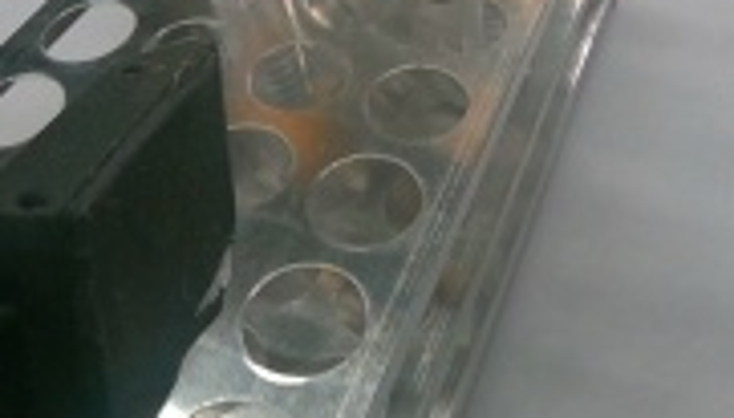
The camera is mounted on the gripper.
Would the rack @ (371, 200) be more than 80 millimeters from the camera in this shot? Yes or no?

Yes

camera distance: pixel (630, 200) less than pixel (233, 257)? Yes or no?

No

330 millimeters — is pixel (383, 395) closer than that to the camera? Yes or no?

Yes

